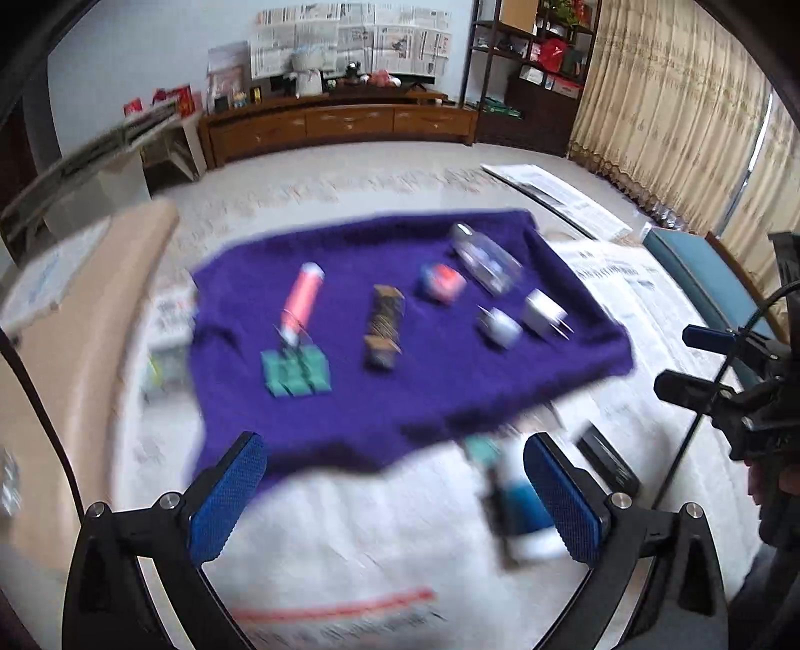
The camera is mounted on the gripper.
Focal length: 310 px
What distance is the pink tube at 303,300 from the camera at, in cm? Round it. 25 cm
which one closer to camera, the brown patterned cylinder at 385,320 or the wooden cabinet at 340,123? the brown patterned cylinder
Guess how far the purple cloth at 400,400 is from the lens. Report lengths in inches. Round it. 8 in
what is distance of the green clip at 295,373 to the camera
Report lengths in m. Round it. 0.21 m
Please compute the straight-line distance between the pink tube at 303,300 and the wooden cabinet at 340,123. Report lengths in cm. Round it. 191 cm
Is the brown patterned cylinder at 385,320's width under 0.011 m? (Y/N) N
